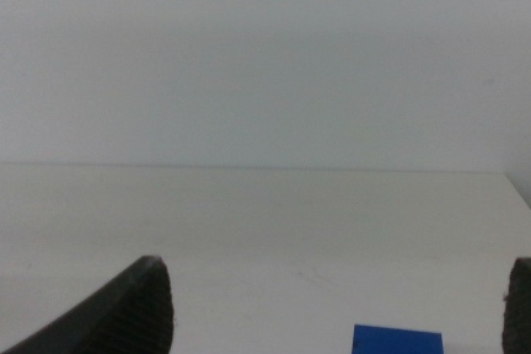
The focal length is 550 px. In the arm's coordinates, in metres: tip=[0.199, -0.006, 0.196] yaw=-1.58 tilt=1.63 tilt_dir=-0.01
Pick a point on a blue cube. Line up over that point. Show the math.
Blue cube: pixel (398, 346)
Going straight down, the gripper lands: below the image
Gap right in the image: about 0.045 m
Gap up in the image: about 0.178 m
Image right, in the arm's axes = (cos(yaw), sin(yaw)) = (cos(-1.58), sin(-1.58)) = (-0.009, -1.000)
Image up, in the arm's axes = (-sin(yaw), cos(yaw)) = (1.000, -0.009)
Move = gap right * image right + gap up * image up = 0.045 * (-0.009, -1.000) + 0.178 * (1.000, -0.009) = (0.178, -0.047) m
Goal = tip + move = (0.199, -0.006) + (0.178, -0.047) = (0.377, -0.053) m
Distance to move = sqrt(0.178^2 + (-0.047)^2) = 0.184 m
Lined up before moving (within 0.02 m)? 0.184 >= 0.02, so no
